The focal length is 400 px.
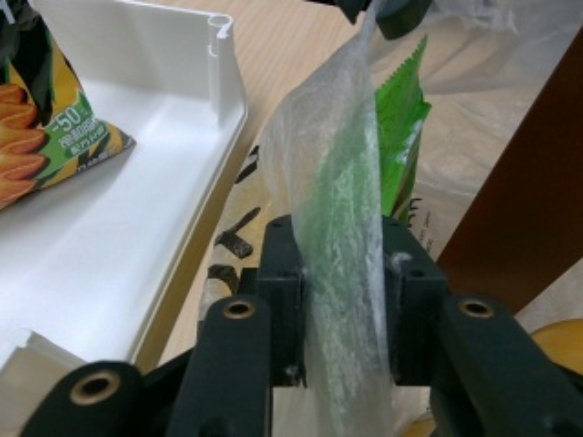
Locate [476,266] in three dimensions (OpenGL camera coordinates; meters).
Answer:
(0.106, -0.028, -0.223)

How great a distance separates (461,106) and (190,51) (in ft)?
0.836

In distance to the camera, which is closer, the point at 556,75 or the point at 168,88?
the point at 556,75

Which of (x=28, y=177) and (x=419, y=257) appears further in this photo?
(x=28, y=177)

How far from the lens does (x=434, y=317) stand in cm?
7.6

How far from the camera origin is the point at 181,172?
311 millimetres

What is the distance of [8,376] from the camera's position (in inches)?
5.66

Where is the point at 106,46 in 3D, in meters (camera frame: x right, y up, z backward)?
(-0.159, 0.148, -0.343)

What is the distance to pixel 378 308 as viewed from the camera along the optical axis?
75mm

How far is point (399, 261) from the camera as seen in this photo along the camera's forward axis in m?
0.081

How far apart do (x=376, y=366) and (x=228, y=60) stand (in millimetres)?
280

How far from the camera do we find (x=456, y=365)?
0.063m

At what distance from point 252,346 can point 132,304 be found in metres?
0.200

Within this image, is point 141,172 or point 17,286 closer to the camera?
point 17,286

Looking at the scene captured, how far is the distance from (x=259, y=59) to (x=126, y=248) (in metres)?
0.257

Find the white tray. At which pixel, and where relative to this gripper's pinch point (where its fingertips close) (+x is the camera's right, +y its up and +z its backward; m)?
(97, 274), offset (-0.134, -0.027, -0.138)

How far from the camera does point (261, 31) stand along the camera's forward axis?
1.500ft

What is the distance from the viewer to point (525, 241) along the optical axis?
18.7 centimetres
